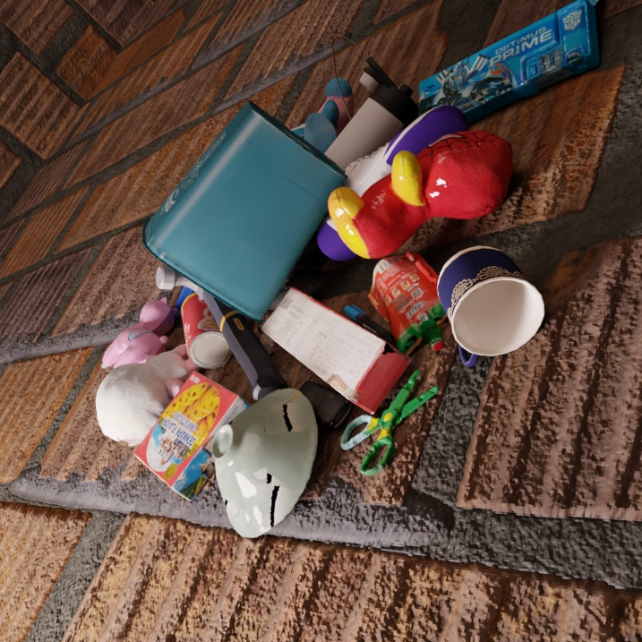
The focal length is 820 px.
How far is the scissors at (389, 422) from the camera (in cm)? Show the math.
Edges: (439, 388), (359, 469)
True size across the view ≈ 11.8 cm
Apparent size = √((439 - 359)² + (469 - 388)²) = 114 px
Distance from the camera = focal length · true size / apparent size = 820 · 11.8 / 114 = 84.9 cm
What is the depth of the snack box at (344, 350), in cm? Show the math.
Edges: (277, 305), (391, 388)
True size across the view ≈ 16.8 cm
Apparent size = √((391 - 277)² + (388 - 305)²) = 141 px
Distance from the camera = focal length · true size / apparent size = 820 · 16.8 / 141 = 97.7 cm
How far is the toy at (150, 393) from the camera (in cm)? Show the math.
Edges: (183, 344), (112, 440)
True size across the view ≈ 17.6 cm
Apparent size = √((183 - 112)² + (440 - 344)²) = 119 px
Distance from the camera = focal length · true size / apparent size = 820 · 17.6 / 119 = 121.3 cm
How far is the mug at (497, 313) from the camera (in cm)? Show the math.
Edges: (472, 246), (511, 352)
True size across the view ≈ 11.1 cm
Apparent size = √((511 - 472)² + (352 - 246)²) = 113 px
Distance from the camera = focal length · true size / apparent size = 820 · 11.1 / 113 = 80.5 cm
